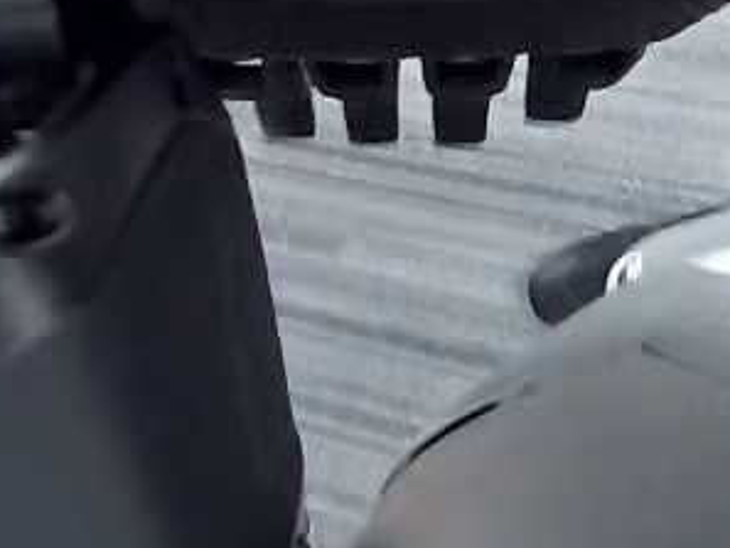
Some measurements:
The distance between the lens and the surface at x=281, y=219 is 25 in.
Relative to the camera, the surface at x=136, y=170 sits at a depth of 2 in.
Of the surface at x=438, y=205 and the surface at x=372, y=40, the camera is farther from the surface at x=438, y=205.
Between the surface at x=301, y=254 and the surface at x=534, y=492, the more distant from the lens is the surface at x=301, y=254.
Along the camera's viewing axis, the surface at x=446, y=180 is 24 in out.
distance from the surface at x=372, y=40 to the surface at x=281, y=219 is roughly 22 in
